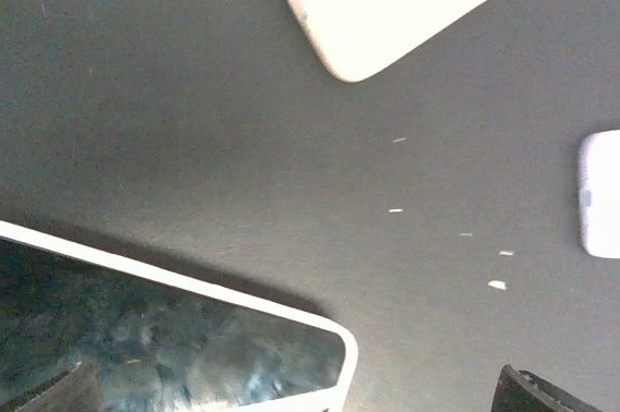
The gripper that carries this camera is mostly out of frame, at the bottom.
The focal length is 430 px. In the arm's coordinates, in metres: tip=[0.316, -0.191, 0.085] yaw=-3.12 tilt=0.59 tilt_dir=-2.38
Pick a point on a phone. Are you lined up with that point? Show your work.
Phone: at (226, 383)
Going straight down, the gripper lands at: (216, 325)
Offset right in the image ≈ 0.003 m
Offset up in the image ≈ -0.022 m
Image right, in the arm's axes = (cos(yaw), sin(yaw)) = (cos(-3.12), sin(-3.12)) = (-1.000, -0.022)
Image up, in the arm's axes = (-sin(yaw), cos(yaw)) = (0.022, -1.000)
Move = offset right × image right + offset up × image up = 0.003 × (-1.000, -0.022) + (-0.022) × (0.022, -1.000) = (-0.003, 0.022) m
Target = tip + move = (0.316, -0.191) + (-0.003, 0.022) = (0.313, -0.169) m
Distance to move = √((-0.003)² + 0.022²) = 0.022 m
Lined up (within 0.02 m)? 0.022 ≥ 0.02, so no
